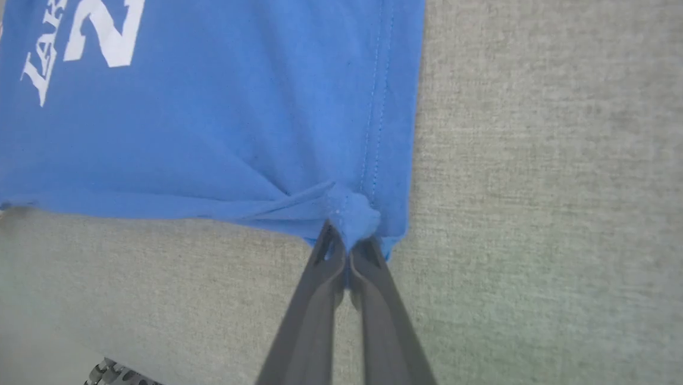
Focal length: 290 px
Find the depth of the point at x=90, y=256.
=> 7.4 inches
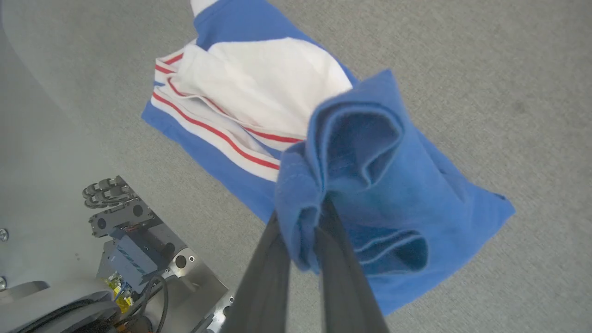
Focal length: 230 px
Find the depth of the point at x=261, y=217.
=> 8.3 inches
